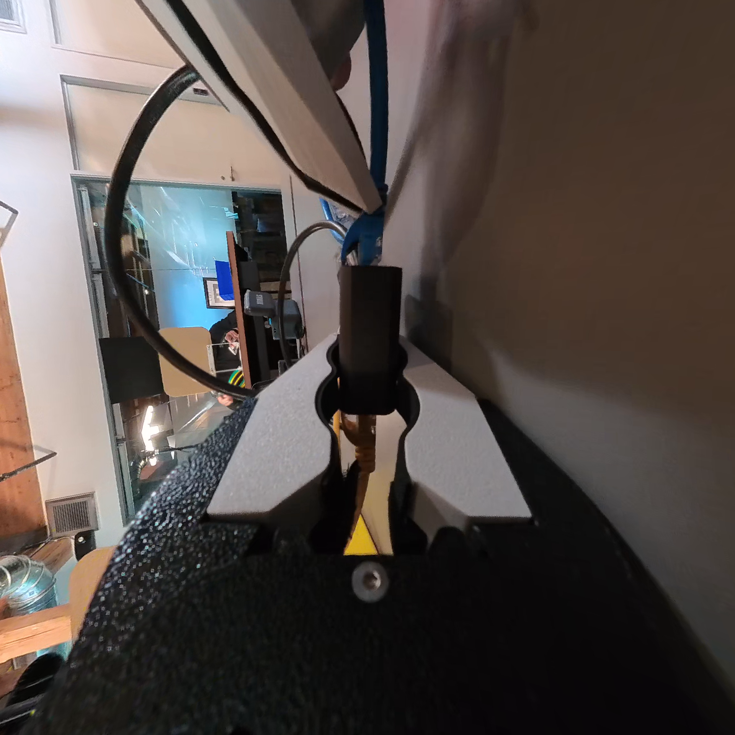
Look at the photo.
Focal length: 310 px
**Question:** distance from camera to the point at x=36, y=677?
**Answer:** 139.5 cm

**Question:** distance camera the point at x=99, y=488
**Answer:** 328.7 cm

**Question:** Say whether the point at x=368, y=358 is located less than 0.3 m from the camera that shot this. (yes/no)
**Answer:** yes

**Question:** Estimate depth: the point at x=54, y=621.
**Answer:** 213.5 cm

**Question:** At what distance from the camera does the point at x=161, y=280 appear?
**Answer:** 348.7 cm

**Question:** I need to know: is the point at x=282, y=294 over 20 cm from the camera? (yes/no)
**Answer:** yes

